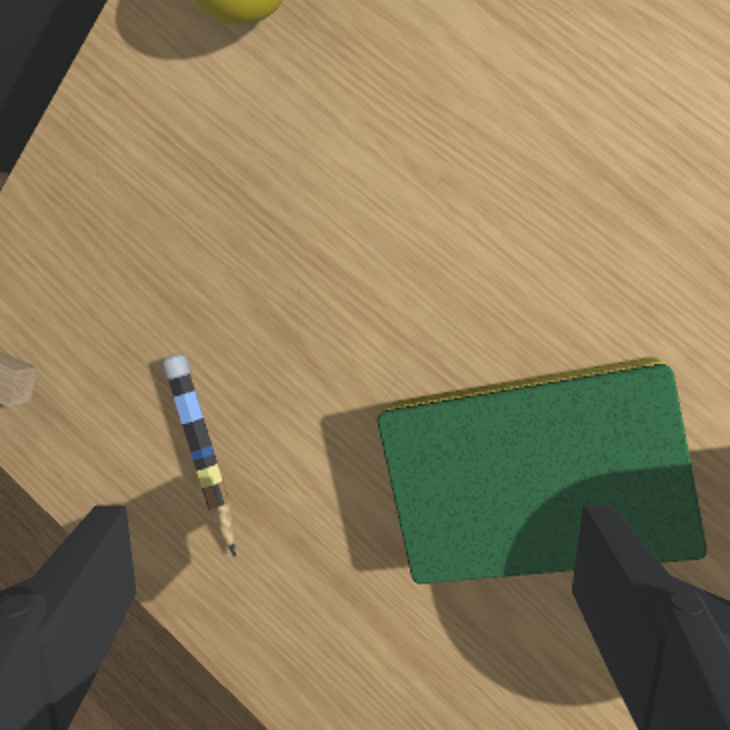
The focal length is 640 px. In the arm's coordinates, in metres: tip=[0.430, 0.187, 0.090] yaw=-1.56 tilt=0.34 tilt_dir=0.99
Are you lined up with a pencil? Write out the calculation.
Pencil: at (201, 445)
Going straight down, the gripper lands at: (439, 426)
Gap right in the image ≈ -0.108 m
Gap up in the image ≈ -0.021 m
Image right, in the arm's axes = (cos(yaw), sin(yaw)) = (cos(-1.56), sin(-1.56)) = (0.011, -1.000)
Image up, in the arm's axes = (-sin(yaw), cos(yaw)) = (1.000, 0.011)
Move = gap right × image right + gap up × image up = -0.108 × (0.011, -1.000) + (-0.021) × (1.000, 0.011) = (-0.022, 0.108) m
New position = tip + move = (0.430, 0.187) + (-0.022, 0.108) = (0.408, 0.295) m
Distance to move = √((-0.022)² + 0.108²) = 0.110 m
Lined up (within 0.02 m)? 0.110 ≥ 0.02, so no
